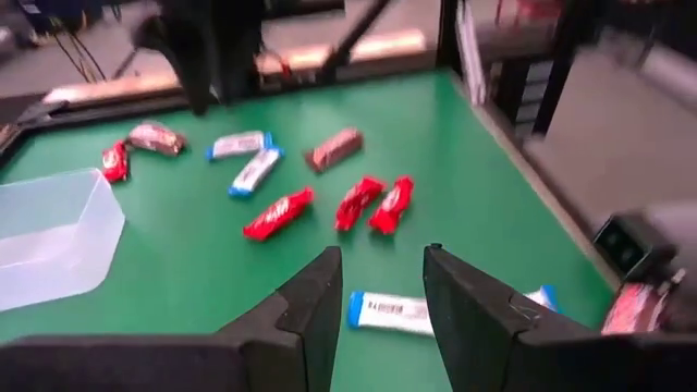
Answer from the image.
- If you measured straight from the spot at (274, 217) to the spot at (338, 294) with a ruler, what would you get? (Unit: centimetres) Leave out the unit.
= 29.6
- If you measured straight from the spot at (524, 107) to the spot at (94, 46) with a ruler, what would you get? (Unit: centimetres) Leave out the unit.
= 374.7
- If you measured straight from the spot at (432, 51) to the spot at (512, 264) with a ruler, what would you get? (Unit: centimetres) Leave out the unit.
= 44.9
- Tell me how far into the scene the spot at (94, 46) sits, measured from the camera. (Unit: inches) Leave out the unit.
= 121.5
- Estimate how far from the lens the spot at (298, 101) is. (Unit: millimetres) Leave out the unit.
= 573
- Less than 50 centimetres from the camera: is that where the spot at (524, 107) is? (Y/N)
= N
